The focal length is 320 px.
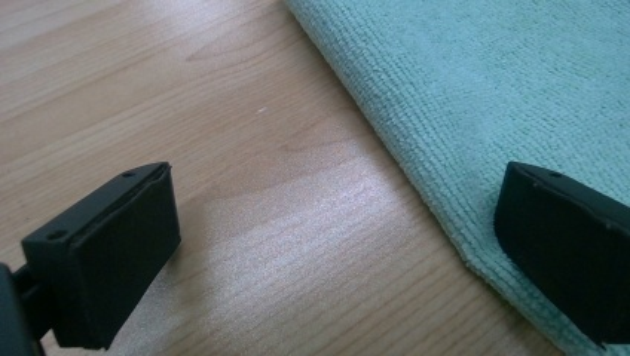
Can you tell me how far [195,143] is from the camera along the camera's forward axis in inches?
4.38

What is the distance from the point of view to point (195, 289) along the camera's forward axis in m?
0.092

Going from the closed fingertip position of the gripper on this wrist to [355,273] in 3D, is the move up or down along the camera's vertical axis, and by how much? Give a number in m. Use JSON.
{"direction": "down", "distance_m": 0.033}

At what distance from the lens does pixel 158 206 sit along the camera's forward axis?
2.95 inches

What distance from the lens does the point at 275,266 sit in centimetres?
9.5

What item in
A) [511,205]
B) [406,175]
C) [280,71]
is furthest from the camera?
[280,71]

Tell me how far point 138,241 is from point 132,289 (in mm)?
10

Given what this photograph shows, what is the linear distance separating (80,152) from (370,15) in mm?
110

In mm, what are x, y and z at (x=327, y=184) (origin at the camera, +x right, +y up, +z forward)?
(4, -2, 106)

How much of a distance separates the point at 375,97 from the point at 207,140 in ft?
0.192

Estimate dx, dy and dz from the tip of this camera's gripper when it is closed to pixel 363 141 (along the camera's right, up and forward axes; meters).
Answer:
(0.012, 0.008, 0.005)

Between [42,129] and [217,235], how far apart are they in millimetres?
76

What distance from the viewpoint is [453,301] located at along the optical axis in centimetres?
9.1

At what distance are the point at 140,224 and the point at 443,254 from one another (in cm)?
8.1

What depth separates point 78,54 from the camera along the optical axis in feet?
0.417

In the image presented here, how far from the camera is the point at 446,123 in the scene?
9.7cm

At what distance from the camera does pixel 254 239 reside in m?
0.098

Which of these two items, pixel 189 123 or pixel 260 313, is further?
pixel 189 123

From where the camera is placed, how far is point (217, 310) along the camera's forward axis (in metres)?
0.090

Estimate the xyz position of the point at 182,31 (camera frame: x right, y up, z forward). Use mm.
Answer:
(-55, 61, 132)

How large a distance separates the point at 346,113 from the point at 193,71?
61 mm

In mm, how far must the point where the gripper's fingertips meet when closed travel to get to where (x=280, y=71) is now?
44

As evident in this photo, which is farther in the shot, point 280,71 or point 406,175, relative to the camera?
point 280,71

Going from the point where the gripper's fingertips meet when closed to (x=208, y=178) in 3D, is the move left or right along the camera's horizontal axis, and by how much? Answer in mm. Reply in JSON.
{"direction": "left", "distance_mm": 40}

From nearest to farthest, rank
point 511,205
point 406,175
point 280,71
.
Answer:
1. point 511,205
2. point 406,175
3. point 280,71

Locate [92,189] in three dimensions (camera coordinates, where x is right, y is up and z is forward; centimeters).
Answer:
(-7.2, -0.4, 10.4)

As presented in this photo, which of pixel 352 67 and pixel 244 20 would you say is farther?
pixel 244 20
